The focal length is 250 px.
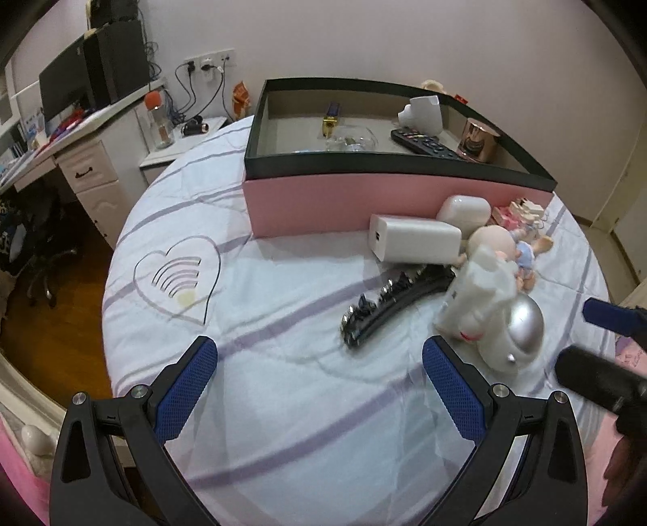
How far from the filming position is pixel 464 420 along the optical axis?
6.3 centimetres

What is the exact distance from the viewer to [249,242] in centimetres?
15.8

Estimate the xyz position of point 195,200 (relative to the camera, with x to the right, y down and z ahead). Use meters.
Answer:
(-0.099, -0.053, 0.181)

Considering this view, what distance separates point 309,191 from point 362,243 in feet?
0.162

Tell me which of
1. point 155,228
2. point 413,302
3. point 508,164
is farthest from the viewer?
point 508,164

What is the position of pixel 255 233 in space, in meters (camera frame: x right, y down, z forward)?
(-0.041, -0.021, 0.160)

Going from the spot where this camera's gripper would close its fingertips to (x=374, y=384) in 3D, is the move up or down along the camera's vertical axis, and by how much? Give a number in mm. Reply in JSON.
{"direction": "down", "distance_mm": 22}

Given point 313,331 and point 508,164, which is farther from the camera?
point 508,164

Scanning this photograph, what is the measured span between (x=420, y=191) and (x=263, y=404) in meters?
0.151

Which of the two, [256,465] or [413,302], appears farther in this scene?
[413,302]

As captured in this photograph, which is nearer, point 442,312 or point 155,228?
point 442,312

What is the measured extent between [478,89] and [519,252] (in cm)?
130.7

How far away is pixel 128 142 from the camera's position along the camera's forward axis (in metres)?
0.659

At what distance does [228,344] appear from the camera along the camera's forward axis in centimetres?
11.7

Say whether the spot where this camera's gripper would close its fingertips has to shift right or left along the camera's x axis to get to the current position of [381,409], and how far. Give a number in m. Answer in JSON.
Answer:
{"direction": "right", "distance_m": 0.030}

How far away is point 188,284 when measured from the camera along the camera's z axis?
0.445ft

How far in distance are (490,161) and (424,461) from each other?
0.308m

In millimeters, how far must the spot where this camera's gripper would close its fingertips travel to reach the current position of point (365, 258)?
55

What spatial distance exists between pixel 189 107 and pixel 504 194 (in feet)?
4.241

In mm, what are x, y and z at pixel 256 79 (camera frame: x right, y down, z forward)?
(-268, -825, 857)

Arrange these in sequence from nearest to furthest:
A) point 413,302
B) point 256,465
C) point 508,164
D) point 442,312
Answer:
point 256,465
point 442,312
point 413,302
point 508,164

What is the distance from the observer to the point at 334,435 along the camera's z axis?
9.2 centimetres

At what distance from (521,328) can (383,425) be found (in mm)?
82

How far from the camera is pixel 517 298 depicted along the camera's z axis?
0.097 meters

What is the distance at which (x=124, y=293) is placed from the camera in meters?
0.129

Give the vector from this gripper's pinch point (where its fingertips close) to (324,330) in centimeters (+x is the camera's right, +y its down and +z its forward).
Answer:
(0.4, -0.2, -0.6)

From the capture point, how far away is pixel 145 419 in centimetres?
5.0
